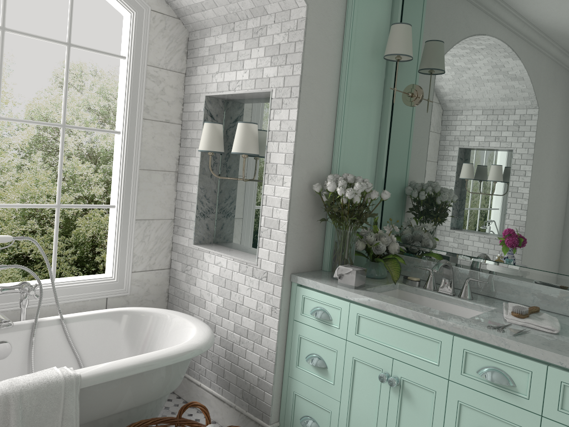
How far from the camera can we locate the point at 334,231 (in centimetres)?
318

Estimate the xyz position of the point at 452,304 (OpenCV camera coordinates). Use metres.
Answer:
(0.95, 0.64, 2.79)

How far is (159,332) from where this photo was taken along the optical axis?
3229mm

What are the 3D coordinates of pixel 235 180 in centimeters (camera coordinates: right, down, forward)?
(-35, -9, 358)

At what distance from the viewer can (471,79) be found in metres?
2.99

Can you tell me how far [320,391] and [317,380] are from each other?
0.06 metres

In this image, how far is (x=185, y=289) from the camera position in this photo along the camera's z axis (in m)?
3.67

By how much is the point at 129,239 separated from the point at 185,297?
1.96 feet

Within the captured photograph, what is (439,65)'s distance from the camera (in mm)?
3145

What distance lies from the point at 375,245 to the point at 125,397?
1.63m

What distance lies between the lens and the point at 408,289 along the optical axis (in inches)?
118

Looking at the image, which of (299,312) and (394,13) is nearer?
(299,312)

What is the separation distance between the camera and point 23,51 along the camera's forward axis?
7561mm

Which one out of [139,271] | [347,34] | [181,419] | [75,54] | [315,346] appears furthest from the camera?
[75,54]

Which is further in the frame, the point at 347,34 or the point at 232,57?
the point at 232,57

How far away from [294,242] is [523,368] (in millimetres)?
1402

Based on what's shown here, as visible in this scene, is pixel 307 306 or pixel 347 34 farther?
pixel 347 34

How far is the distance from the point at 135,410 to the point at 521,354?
1.92 m

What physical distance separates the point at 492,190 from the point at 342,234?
0.91 metres

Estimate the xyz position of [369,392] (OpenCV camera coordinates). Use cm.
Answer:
(45, 106, 261)

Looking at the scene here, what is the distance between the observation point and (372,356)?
2594 mm

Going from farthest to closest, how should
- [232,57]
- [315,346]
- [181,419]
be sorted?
[232,57] > [315,346] > [181,419]

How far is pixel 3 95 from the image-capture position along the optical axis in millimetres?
7420
